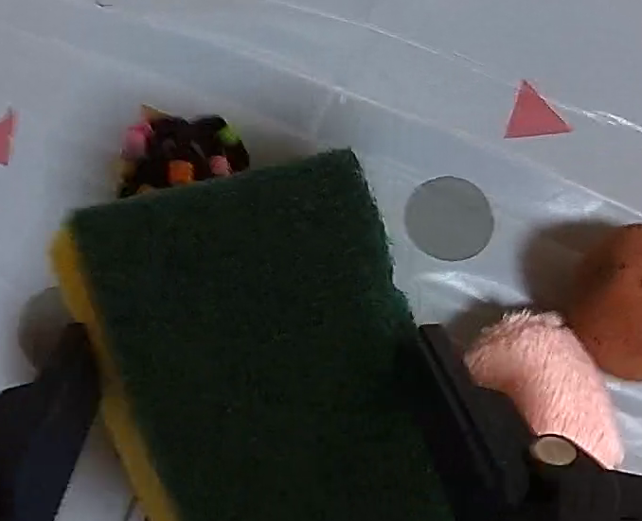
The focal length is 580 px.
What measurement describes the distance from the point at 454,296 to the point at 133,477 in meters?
0.116

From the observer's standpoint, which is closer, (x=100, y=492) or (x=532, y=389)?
(x=532, y=389)

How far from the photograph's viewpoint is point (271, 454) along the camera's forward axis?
0.334 ft

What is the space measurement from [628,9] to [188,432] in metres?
0.243

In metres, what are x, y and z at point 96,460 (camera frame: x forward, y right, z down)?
(0.169, -0.069, 0.066)

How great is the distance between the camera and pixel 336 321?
11.2 centimetres

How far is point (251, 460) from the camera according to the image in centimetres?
10.0

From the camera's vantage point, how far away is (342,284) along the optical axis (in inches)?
4.51

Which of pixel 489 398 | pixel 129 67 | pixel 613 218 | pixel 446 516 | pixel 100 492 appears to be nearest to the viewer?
pixel 489 398

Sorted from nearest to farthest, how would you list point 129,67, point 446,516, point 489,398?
1. point 489,398
2. point 446,516
3. point 129,67

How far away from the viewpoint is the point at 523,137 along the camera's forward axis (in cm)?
20.0

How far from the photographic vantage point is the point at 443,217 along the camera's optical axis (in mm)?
192

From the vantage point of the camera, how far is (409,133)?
0.201 metres

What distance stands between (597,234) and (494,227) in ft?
0.128

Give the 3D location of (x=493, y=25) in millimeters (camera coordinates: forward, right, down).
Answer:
(215, 72, -92)

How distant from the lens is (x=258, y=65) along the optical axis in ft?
0.691

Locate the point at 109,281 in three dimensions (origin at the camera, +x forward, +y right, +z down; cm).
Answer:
(9.7, -3.7, 0.4)

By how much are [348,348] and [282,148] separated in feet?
0.347

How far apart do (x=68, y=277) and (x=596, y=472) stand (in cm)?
9.4

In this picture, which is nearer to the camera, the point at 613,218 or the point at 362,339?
the point at 362,339

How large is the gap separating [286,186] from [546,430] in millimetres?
90

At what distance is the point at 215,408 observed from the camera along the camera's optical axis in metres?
0.100
